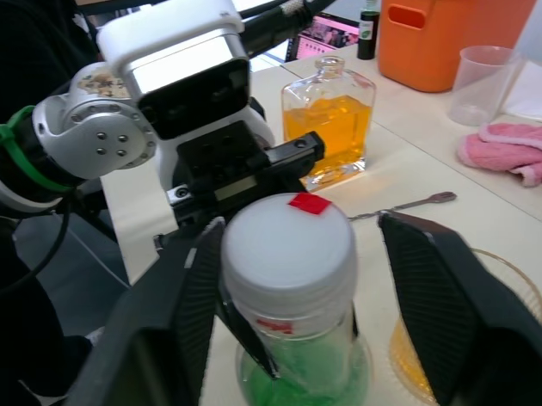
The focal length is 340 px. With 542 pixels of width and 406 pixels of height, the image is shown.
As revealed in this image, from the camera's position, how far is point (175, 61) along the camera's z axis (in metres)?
0.10

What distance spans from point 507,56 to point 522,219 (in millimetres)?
265

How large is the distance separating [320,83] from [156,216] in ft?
0.76

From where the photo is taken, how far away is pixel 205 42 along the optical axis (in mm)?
104

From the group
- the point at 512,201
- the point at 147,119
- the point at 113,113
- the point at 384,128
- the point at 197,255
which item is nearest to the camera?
the point at 197,255

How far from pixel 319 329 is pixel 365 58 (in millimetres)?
708

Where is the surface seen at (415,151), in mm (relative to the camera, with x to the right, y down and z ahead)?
(194, -68, 452)

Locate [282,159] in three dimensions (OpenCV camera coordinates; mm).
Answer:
(5, -19, 151)

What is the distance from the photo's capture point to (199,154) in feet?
0.48

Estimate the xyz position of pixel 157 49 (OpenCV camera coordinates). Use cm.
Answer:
(-3.4, -4.6, 10.1)

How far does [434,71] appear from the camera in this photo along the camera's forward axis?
0.53 metres

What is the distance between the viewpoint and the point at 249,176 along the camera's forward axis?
14.6cm

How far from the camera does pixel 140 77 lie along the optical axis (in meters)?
0.10

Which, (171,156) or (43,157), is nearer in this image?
(171,156)

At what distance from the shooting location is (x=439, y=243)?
0.239ft

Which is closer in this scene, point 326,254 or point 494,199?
point 326,254

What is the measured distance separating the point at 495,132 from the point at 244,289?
17.49 inches

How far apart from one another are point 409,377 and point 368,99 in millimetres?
267

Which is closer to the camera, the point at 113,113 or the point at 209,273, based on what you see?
the point at 209,273

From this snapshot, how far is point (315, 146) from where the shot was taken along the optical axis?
15.3 centimetres

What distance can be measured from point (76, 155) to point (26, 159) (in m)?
0.03

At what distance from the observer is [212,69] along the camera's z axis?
0.334ft

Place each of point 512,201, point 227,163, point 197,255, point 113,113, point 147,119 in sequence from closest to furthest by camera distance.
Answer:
point 197,255
point 147,119
point 227,163
point 113,113
point 512,201
